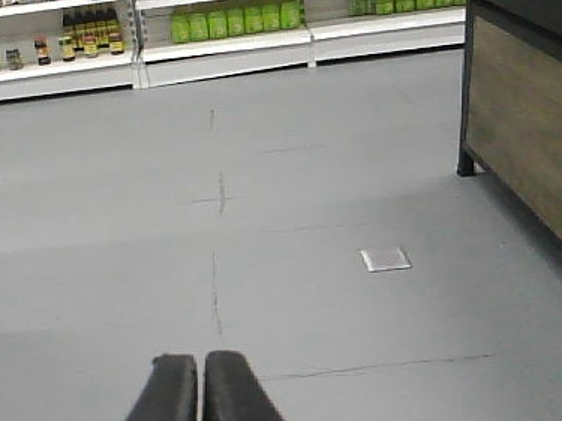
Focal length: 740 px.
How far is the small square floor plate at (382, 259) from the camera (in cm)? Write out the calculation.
Physical span: about 11.9 cm
Edges: (363, 261), (408, 258)
Span in pixels = sqrt((408 - 363)^2 + (261 - 258)^2) = 45 px
Distance = focal length * physical span / span in pixels = 740 * 11.9 / 45 = 195.7 cm
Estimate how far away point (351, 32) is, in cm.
382.2
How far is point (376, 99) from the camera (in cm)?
327.2
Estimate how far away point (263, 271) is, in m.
2.044
